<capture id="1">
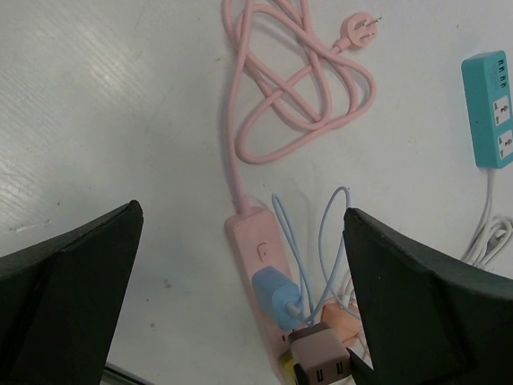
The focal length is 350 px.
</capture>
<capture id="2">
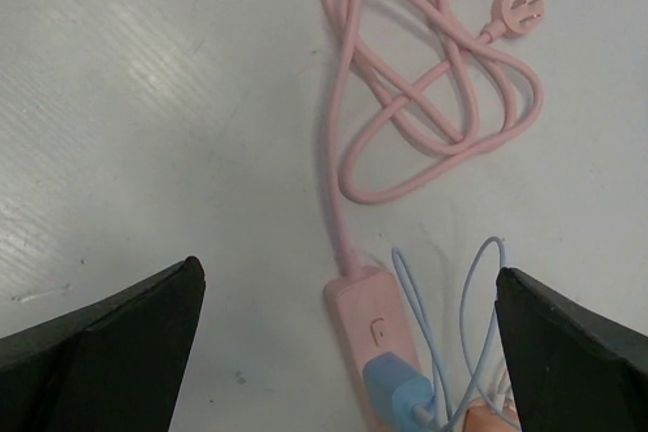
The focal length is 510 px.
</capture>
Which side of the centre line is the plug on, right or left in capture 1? right
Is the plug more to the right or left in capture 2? right
